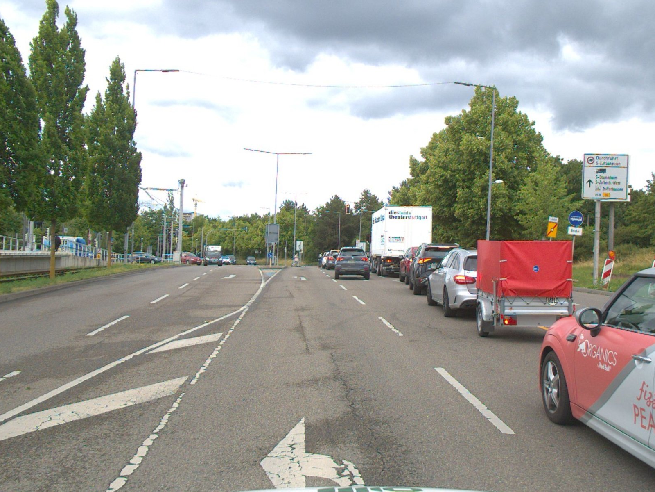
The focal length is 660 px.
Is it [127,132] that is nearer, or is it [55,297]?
[55,297]

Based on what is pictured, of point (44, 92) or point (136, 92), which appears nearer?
point (44, 92)

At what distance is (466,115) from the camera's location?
4620cm

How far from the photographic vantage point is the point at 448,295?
48.4 feet

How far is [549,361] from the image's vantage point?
6115mm

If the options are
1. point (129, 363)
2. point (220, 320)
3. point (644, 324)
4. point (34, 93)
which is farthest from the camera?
point (34, 93)

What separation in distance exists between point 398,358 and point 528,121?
38387mm

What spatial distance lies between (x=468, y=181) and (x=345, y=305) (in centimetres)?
2946

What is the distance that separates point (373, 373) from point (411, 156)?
5684cm

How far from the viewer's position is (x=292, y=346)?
32.3ft

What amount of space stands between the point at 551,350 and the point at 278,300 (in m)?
12.3

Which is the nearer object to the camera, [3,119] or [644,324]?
[644,324]

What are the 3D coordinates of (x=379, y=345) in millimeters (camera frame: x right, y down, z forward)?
(806, 1462, 10224)

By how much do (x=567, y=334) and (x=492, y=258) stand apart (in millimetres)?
5852

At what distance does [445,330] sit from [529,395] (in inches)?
208

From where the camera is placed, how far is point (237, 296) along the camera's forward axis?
19.1 metres

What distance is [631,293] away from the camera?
496 centimetres

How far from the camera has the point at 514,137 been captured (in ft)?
146

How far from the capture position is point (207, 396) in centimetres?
667

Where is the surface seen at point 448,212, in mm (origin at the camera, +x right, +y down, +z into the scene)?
(8374, -2202, 45411)

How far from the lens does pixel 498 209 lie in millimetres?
42117

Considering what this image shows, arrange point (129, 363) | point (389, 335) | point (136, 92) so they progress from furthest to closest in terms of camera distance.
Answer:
1. point (136, 92)
2. point (389, 335)
3. point (129, 363)

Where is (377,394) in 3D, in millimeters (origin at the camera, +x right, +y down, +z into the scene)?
(525, 1477, 6931)
